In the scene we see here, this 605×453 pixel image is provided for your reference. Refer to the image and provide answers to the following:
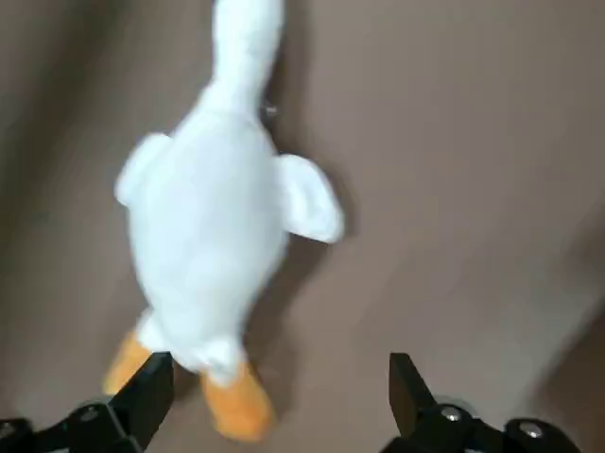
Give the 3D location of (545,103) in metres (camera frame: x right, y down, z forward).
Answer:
(0.183, -0.094, 0.274)

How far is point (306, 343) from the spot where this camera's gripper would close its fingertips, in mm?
160

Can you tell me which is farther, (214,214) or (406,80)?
(406,80)

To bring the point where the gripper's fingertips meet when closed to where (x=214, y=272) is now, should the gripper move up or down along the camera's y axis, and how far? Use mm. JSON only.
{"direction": "up", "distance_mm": 27}

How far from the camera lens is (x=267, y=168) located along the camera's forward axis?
24.0cm

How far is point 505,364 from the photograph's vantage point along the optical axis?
0.966 feet

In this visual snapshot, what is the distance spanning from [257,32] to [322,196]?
12.0cm

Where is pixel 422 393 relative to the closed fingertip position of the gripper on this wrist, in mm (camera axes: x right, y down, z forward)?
(44, -5, -48)

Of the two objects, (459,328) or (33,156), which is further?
(33,156)

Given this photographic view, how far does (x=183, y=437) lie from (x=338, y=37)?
1.204ft

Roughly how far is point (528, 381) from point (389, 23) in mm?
306

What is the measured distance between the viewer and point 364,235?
296 mm

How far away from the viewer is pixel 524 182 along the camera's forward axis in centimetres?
28.1

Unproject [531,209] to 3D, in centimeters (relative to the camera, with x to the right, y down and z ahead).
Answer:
(17.7, -1.5, 28.2)

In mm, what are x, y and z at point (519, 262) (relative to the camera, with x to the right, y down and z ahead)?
(170, 27, 286)

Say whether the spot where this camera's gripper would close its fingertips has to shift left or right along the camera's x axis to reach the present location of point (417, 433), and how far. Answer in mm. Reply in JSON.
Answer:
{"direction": "right", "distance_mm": 36}

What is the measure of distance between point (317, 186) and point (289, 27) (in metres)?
0.133

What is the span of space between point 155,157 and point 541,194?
0.285m

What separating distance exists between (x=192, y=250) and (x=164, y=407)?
11.1 centimetres

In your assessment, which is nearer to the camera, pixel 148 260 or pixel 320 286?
pixel 148 260

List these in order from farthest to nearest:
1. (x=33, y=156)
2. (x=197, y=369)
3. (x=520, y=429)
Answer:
(x=33, y=156) → (x=197, y=369) → (x=520, y=429)

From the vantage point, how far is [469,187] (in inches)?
11.22

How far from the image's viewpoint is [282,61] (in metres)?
0.291

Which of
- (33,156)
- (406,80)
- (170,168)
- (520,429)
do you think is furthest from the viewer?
(33,156)

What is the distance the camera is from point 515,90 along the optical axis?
27.5 cm

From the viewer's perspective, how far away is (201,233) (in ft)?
0.741

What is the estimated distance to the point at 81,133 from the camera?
313 millimetres
